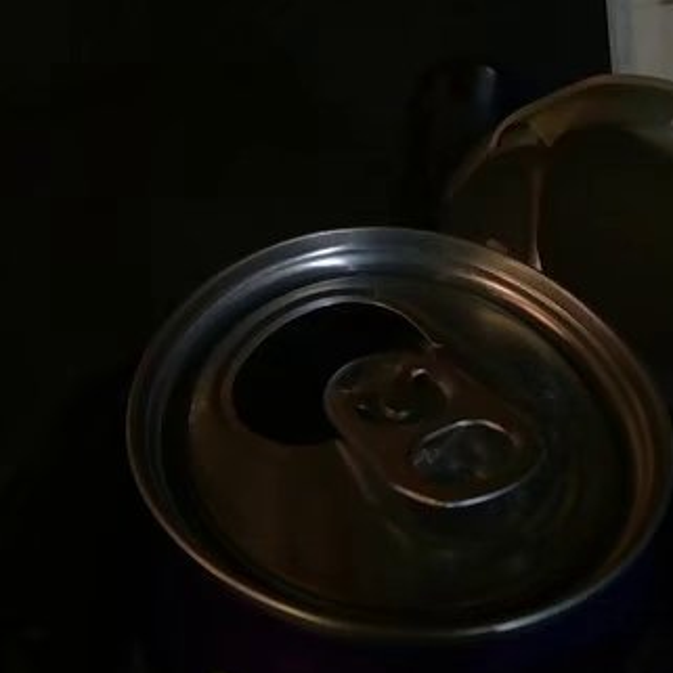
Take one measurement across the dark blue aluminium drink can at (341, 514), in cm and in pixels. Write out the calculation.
Actual size ≈ 4.2 cm
Endpoints: (156, 514), (661, 514)
Apparent size = 661 - 156 = 505 px
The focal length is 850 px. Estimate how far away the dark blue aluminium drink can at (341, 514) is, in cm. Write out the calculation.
Depth = focal length × actual size / apparent size = 850 × 4.2 / 505 = 7.1 cm
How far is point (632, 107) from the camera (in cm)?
20.3
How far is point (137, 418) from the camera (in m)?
0.076
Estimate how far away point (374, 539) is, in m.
0.070
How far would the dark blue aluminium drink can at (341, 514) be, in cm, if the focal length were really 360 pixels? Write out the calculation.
Depth = focal length × actual size / apparent size = 360 × 4.2 / 505 = 3.0 cm
